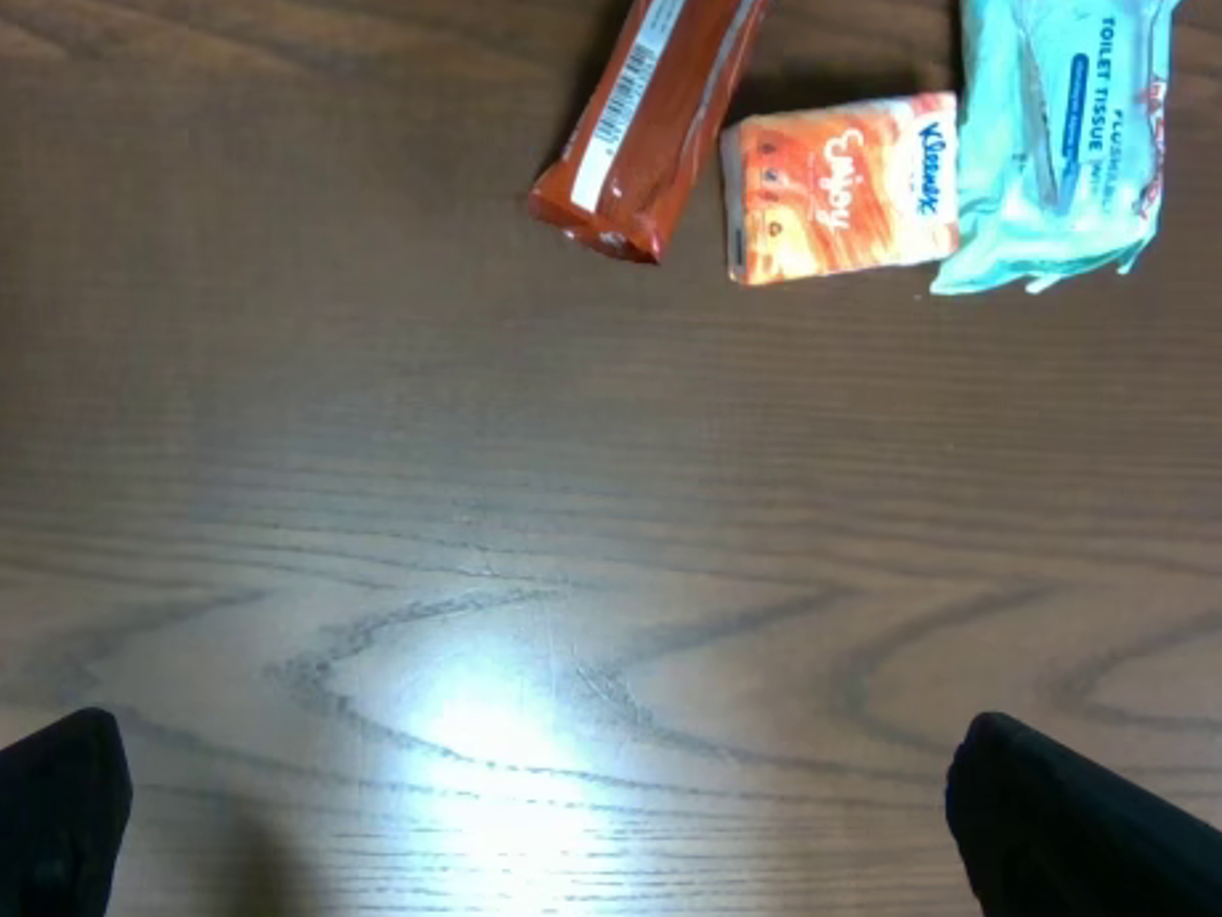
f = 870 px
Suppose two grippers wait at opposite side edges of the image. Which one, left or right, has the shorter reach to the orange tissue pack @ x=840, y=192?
Right
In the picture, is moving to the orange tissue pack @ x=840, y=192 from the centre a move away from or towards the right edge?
Towards
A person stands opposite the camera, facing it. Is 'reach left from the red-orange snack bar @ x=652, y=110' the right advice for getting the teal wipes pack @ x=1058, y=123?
Yes
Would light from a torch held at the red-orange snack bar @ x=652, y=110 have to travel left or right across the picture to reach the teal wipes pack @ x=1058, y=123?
Right
